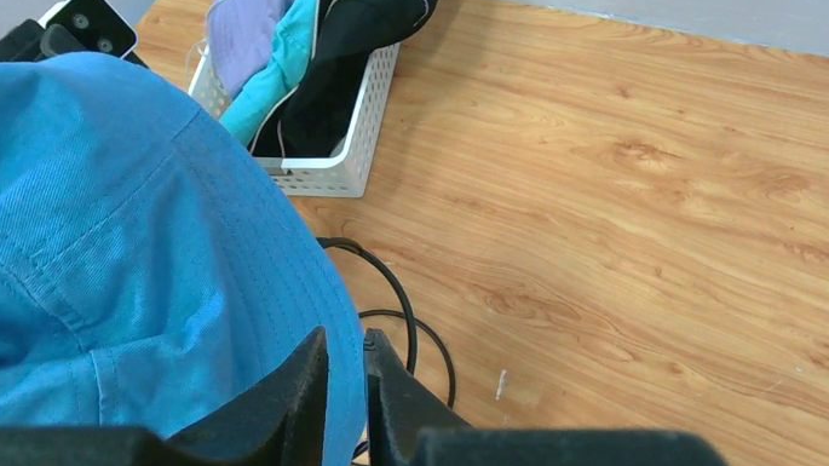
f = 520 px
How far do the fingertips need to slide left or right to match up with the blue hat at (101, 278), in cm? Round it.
8 cm to the left
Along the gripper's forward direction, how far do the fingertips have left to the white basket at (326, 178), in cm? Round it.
32 cm
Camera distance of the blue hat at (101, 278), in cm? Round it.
16 cm
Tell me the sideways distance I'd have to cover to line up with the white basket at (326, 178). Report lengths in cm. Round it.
4 cm to the left
